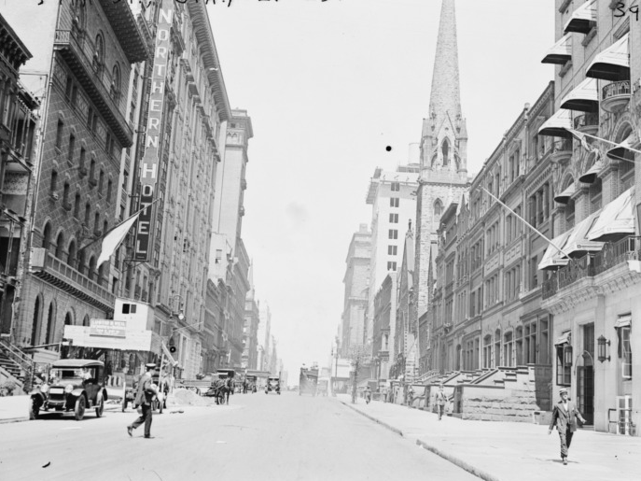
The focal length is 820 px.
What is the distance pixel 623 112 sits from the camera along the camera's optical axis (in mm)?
31573

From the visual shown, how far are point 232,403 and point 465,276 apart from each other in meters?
20.9

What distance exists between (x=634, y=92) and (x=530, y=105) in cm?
1730

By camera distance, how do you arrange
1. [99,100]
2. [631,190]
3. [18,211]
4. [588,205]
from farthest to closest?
[99,100], [18,211], [588,205], [631,190]

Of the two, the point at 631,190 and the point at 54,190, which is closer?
the point at 631,190

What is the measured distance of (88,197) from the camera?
58322 mm

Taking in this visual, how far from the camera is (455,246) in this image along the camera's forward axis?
2772 inches

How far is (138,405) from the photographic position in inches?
795

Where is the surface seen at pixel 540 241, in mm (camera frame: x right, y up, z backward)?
(11842, -49, -43929)

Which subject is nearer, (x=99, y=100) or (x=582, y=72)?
(x=582, y=72)

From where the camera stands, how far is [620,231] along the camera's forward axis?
29.0 metres

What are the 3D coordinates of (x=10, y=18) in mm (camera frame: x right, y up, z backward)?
(-19126, 13711, -50257)

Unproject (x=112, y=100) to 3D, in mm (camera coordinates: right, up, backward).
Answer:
(-15642, 10522, -61260)

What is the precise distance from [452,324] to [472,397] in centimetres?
2710

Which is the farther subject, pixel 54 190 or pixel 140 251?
pixel 140 251

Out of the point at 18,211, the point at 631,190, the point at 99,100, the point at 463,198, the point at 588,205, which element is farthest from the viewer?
the point at 463,198

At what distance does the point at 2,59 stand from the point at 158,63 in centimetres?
3299

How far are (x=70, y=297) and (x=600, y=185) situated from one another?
35.2 metres

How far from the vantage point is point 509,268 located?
5063 cm

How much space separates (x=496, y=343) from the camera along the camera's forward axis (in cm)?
5358

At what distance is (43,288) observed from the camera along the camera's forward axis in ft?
161

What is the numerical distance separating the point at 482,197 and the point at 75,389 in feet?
132

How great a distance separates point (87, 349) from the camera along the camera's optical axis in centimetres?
5732
